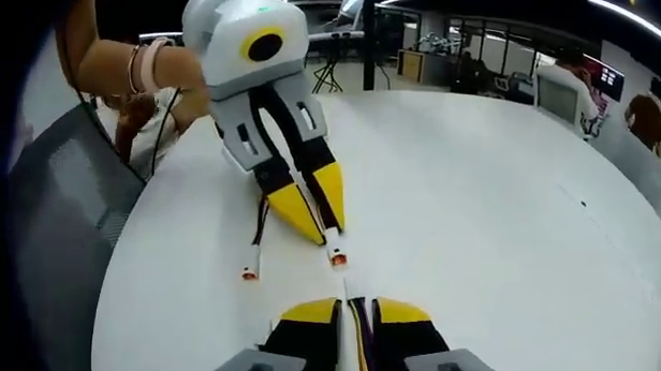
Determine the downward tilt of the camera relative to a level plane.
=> About 37°
